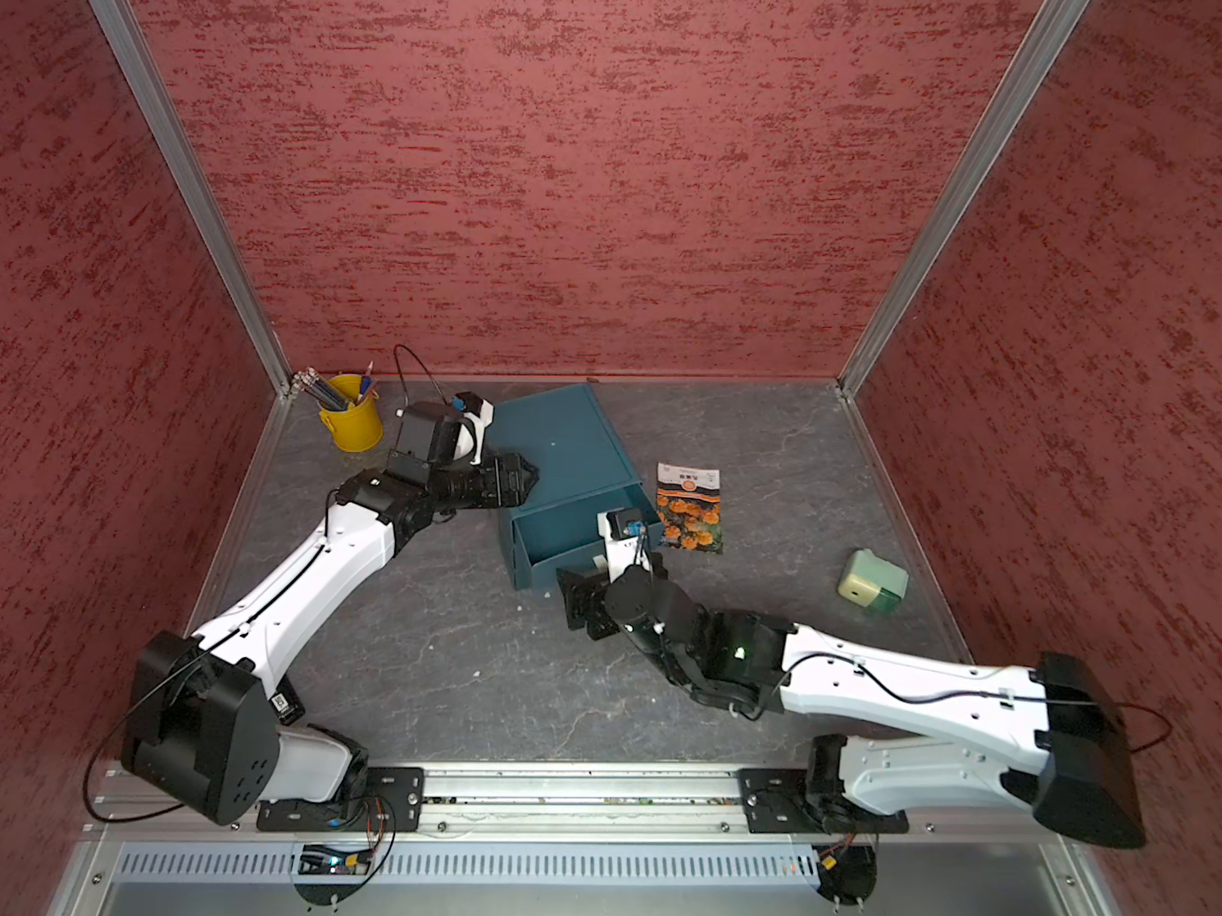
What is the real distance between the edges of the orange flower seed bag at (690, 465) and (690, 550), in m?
0.16
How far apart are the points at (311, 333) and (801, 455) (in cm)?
98.6
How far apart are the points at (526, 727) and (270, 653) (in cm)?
47.9
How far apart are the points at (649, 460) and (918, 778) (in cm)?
63.2
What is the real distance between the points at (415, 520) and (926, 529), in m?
0.92
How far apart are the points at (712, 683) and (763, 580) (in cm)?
46.6
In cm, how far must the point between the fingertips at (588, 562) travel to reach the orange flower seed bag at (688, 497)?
36.5
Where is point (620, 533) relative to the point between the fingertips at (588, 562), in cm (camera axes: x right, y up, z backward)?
2.6, 5.7, 12.0
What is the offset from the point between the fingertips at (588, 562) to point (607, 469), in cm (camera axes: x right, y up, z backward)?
3.2, 11.4, -6.5
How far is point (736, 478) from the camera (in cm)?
108.9
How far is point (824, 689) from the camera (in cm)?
49.4
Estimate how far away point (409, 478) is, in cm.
63.2
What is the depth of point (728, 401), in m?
1.20
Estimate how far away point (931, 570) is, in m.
1.02
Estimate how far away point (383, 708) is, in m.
0.83
